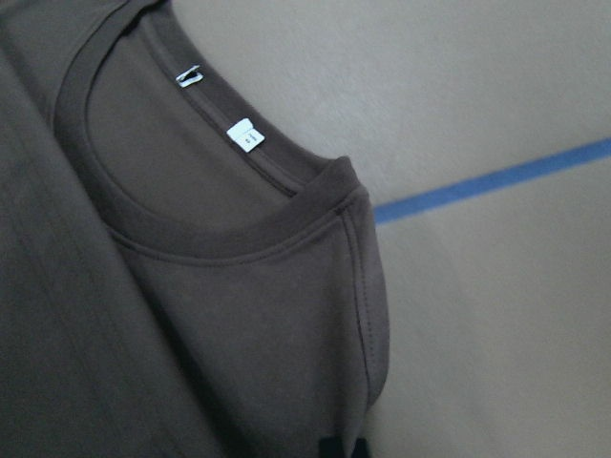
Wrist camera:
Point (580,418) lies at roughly 18.3 cm from the camera.
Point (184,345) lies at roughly 20.1 cm from the camera.
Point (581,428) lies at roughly 18.1 cm from the camera.
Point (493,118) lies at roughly 24.2 cm from the camera.
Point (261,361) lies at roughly 19.3 cm from the camera.
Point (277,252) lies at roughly 21.1 cm from the camera.
